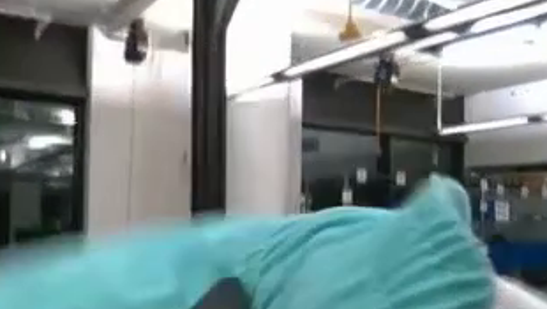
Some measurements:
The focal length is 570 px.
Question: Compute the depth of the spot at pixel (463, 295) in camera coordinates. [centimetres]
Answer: 7.1 cm

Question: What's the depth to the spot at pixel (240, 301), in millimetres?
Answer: 91 mm

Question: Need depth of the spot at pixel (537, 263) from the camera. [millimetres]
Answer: 5989 mm

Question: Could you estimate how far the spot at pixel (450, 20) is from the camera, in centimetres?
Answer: 306.4 cm

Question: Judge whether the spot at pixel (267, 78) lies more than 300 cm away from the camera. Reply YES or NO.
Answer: YES

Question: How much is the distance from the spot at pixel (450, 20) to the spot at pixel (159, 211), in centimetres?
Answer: 305.0 cm

